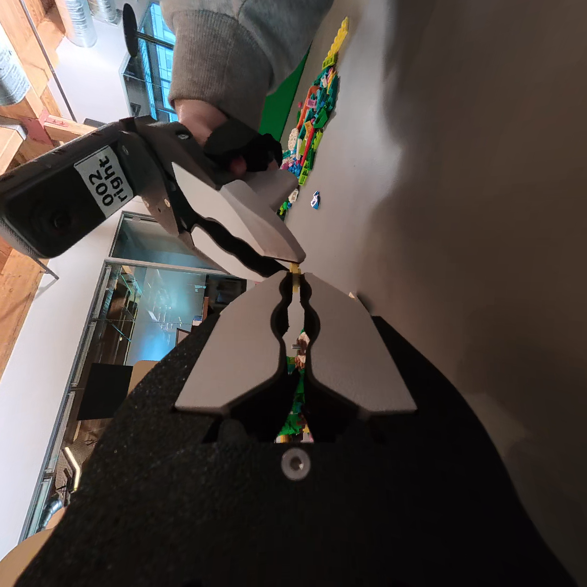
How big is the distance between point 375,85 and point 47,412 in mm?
4364

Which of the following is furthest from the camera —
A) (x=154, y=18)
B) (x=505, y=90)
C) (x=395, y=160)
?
(x=154, y=18)

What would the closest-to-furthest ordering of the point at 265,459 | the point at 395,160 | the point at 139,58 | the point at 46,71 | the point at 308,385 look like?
the point at 265,459 < the point at 308,385 < the point at 395,160 < the point at 46,71 < the point at 139,58

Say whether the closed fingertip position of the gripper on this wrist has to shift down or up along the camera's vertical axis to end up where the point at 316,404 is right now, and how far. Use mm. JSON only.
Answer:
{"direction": "down", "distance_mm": 42}

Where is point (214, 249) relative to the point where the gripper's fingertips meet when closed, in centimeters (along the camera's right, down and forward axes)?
(-5.6, -2.1, 3.0)

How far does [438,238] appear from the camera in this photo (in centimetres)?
12.6

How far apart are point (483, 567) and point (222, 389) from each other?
0.059m

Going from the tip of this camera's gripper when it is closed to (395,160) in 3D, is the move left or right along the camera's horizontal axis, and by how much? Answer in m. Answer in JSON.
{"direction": "right", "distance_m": 0.068}

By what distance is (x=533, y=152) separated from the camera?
0.299 ft

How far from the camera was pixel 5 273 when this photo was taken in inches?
127.48

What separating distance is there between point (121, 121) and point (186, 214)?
0.064 m

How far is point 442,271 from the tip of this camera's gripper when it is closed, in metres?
0.077

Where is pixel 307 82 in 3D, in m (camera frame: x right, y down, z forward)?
(0.021, -0.330, 0.386)

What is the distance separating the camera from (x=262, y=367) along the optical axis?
7.4 cm

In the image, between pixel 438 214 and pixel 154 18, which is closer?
pixel 438 214

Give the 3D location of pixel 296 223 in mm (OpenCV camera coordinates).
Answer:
(4, -104, 364)

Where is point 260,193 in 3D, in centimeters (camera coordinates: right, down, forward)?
(-2.0, -5.9, 14.5)

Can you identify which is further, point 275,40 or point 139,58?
point 139,58

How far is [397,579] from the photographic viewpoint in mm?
37

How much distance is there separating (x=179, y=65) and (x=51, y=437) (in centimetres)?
424.6

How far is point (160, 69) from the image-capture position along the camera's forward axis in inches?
178.26

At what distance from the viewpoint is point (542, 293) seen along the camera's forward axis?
0.084 metres

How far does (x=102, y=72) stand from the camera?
359.6cm

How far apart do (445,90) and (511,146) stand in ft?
0.201

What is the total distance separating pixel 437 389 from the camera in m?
0.068

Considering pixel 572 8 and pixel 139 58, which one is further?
pixel 139 58

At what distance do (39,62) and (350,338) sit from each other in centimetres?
556.0
